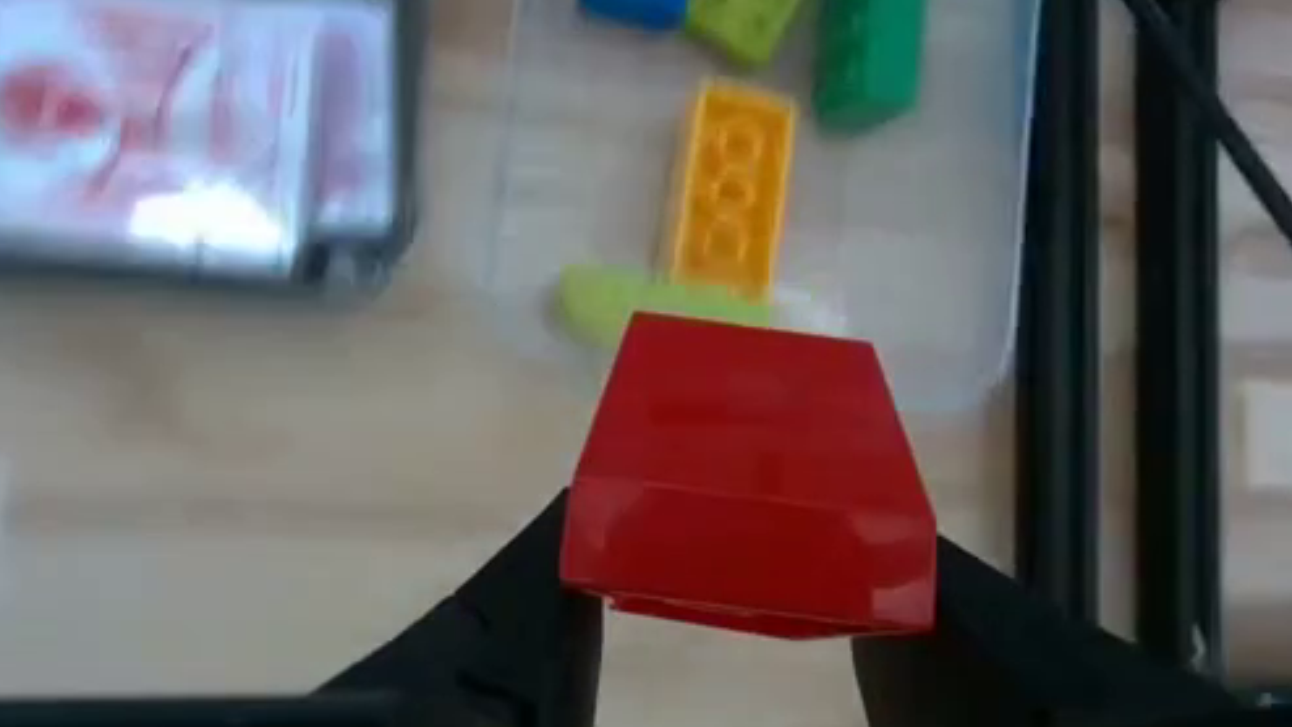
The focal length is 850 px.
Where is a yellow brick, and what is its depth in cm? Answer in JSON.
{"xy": [723, 247], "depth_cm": 26.0}
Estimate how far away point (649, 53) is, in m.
0.28
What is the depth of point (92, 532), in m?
0.24
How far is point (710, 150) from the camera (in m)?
0.26
